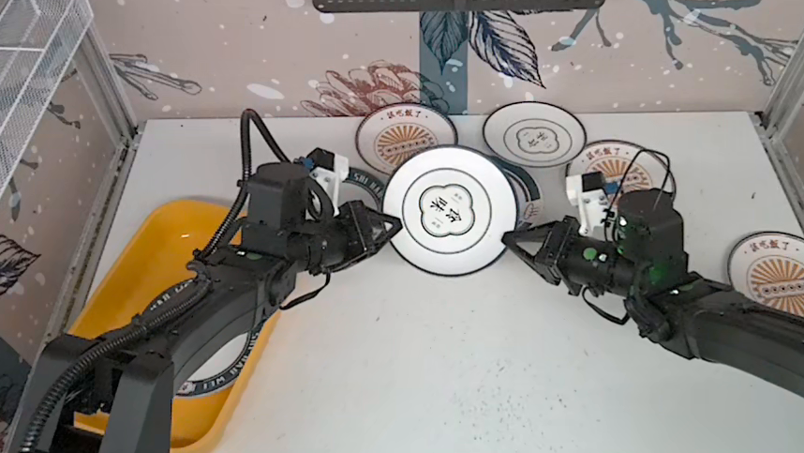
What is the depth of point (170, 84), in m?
1.21
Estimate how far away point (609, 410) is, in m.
0.90
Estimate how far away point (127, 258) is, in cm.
97.2
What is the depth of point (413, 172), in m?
0.90
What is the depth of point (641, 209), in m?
0.71
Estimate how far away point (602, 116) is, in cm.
122.1
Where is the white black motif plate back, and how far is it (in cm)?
(525, 133), 119.9 cm
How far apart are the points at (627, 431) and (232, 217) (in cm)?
56.7
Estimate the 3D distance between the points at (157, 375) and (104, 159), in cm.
86.8
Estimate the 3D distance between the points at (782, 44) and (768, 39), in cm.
2.9
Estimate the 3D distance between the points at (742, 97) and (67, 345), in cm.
115.6
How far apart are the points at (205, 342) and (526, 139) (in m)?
0.75
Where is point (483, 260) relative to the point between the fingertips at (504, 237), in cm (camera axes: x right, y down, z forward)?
-2.9, 2.8, -0.9
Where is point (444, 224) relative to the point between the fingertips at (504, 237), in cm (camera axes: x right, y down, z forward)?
-7.6, -1.6, 1.3
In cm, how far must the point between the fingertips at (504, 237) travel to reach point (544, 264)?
9.7
